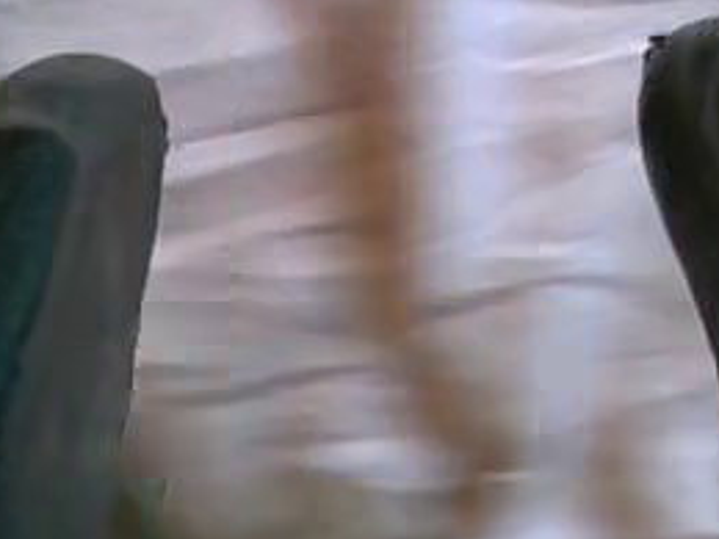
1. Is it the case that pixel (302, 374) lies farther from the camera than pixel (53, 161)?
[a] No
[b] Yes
b
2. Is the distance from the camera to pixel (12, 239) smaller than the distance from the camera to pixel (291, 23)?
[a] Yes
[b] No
a
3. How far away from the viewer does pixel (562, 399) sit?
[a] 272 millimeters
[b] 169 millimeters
b
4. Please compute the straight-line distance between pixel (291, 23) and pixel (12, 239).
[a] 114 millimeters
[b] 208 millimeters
a
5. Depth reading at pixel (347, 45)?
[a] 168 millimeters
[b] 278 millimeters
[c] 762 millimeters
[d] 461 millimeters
a
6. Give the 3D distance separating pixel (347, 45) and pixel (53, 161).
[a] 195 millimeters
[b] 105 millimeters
b
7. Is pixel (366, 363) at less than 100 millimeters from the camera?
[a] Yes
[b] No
b
